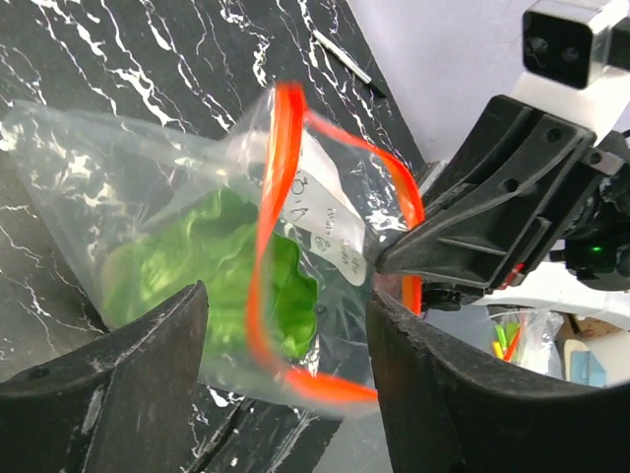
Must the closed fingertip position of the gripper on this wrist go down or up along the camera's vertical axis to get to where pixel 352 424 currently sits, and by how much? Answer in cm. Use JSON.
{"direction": "down", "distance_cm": 21.8}

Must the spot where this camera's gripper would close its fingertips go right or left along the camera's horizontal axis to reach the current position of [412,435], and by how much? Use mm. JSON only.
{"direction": "right", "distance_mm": 32}

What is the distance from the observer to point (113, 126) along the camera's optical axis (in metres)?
0.372

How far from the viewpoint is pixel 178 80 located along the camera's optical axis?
426 millimetres

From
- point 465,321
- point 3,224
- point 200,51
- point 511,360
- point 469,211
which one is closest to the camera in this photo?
point 469,211

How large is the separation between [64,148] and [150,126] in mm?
82

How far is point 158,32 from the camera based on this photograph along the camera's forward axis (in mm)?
417

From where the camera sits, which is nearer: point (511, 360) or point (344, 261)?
point (344, 261)

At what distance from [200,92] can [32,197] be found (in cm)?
20.0

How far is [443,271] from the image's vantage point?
0.821ft

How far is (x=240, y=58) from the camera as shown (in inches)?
19.18

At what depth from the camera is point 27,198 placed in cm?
31.6

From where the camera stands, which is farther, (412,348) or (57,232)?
(57,232)

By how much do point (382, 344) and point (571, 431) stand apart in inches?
3.02

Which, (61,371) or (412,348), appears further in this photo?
(412,348)

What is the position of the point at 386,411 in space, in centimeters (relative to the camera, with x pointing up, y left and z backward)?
(-4.8, -1.9, -11.7)

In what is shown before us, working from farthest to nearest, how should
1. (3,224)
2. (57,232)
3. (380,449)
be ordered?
(380,449), (57,232), (3,224)

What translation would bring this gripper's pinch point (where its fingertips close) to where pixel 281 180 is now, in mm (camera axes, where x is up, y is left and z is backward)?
(41, 2, -13)

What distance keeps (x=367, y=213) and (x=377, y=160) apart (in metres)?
0.028

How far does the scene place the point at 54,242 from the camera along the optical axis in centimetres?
32.6

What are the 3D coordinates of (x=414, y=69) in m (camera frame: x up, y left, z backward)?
(0.271, -0.161, -0.701)

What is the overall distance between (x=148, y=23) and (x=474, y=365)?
17.62 inches

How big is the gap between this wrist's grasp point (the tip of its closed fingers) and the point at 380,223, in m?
0.094

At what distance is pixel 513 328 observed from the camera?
2.890 feet

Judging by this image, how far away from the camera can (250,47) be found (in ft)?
1.644

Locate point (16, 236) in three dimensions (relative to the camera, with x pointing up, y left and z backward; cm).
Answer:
(0.0, 22.7, -30.8)

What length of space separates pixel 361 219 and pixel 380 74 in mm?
537
